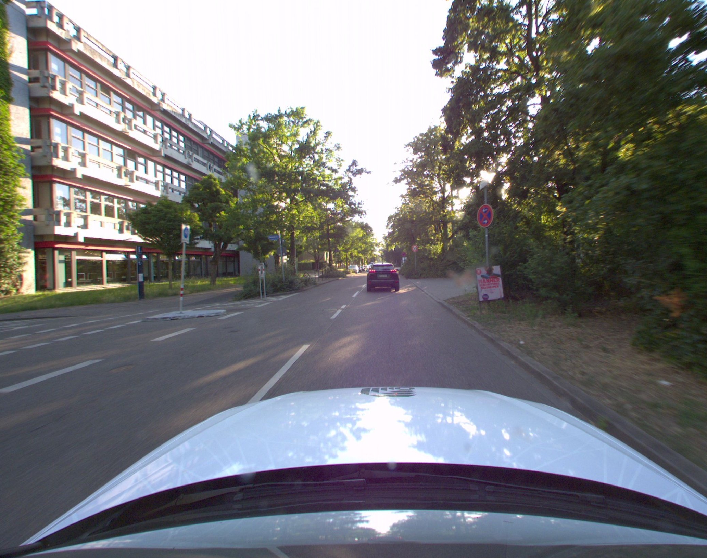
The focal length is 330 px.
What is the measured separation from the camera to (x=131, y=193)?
29.2 metres

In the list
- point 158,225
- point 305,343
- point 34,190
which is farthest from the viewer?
point 34,190

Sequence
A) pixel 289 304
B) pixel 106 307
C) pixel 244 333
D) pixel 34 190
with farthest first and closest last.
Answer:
pixel 34 190 → pixel 106 307 → pixel 289 304 → pixel 244 333

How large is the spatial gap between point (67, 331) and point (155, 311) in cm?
477

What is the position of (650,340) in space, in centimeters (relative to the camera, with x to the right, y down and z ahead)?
(401, 82, 417)

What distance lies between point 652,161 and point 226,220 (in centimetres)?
2127

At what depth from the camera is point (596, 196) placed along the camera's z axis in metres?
3.87

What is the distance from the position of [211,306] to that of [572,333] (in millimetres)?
14443

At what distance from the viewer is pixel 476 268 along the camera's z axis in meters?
8.43

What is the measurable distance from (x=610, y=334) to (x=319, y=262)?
248 ft

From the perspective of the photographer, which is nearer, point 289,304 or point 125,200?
point 289,304

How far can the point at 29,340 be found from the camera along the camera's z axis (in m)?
9.39

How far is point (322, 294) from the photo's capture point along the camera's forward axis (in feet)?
58.7

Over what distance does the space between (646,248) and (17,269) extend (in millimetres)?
27669

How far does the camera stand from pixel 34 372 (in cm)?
614

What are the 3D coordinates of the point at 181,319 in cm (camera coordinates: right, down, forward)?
(-528, 123, 1096)

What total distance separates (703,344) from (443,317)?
5.92 metres

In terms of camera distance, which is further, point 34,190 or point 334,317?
point 34,190

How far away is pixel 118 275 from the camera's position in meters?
35.7

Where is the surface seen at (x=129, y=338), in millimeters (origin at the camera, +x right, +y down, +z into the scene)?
(-5338, 1396, 8657)

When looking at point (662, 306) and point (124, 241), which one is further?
point (124, 241)

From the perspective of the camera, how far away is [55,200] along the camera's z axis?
77.6 ft

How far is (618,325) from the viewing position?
5.71m
